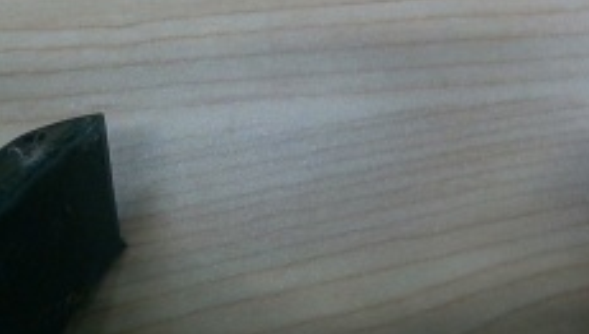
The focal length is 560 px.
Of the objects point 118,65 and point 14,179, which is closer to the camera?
point 14,179

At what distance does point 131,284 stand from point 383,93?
2.23 inches

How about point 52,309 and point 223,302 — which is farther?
point 223,302

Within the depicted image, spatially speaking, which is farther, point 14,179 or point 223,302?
point 223,302

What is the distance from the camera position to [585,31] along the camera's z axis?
0.352ft

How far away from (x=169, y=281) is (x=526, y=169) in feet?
0.217

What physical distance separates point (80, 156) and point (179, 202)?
0.088 ft

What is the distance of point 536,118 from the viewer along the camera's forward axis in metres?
0.102

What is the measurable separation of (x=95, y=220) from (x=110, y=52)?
4.5cm

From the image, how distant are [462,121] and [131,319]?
6.8 cm

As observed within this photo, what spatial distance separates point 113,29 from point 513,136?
0.271 feet

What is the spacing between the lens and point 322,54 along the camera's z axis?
4.31 inches

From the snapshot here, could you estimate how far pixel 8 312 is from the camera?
0.067 metres

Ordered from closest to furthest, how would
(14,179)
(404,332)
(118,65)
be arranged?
(14,179)
(404,332)
(118,65)

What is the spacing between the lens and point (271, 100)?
10.7cm

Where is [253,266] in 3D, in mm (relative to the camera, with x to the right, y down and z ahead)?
(-7, 17, 97)

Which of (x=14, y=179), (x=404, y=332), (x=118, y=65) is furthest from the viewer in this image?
(x=118, y=65)

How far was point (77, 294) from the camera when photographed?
0.260 feet

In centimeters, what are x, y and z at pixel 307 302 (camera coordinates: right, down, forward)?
(0.2, 2.2, 9.4)

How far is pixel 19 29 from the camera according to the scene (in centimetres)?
11.6

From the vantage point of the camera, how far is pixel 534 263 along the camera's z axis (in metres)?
0.093

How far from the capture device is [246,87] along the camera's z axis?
10.8cm

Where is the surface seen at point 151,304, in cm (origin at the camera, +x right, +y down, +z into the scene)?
(-2.3, 2.3, 9.6)
